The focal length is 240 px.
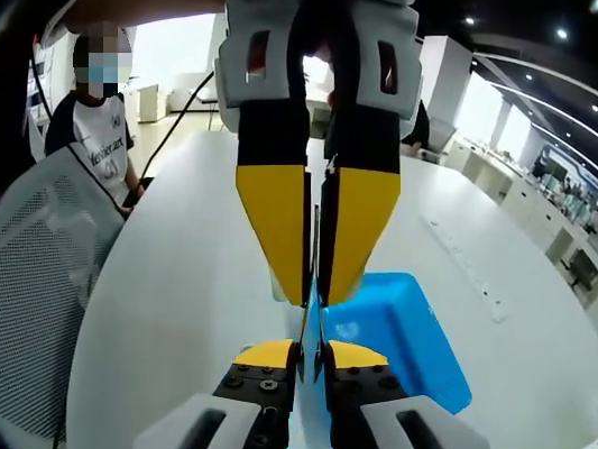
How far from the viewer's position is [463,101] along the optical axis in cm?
317.7

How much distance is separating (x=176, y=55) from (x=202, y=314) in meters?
4.725

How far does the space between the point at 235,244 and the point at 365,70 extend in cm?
28.6

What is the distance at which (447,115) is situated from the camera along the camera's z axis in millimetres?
3323

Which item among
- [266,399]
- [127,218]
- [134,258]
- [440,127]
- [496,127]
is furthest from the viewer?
[496,127]

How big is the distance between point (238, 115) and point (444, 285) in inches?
14.70

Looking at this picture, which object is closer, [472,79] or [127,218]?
[127,218]

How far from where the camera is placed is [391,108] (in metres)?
0.070

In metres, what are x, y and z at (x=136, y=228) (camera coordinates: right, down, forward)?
(-0.252, 0.003, 0.304)

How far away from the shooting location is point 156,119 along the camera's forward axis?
131.91 inches

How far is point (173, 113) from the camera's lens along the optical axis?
385.9 cm

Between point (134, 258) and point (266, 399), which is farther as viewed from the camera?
point (134, 258)

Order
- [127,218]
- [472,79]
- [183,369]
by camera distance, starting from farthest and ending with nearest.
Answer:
[472,79], [127,218], [183,369]

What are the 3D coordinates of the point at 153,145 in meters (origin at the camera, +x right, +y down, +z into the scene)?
(-1.869, -1.021, 2.497)

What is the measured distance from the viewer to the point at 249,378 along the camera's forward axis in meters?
0.070

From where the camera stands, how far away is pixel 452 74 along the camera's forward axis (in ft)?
9.424

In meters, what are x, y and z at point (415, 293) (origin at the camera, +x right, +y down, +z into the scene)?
(0.130, 0.077, 0.234)

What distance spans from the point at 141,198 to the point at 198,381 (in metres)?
0.340

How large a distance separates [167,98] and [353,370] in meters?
4.948

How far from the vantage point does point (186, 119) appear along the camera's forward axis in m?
3.511

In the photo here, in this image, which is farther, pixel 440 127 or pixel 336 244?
pixel 440 127

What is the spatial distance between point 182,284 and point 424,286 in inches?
13.00

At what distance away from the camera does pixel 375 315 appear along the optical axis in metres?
0.254
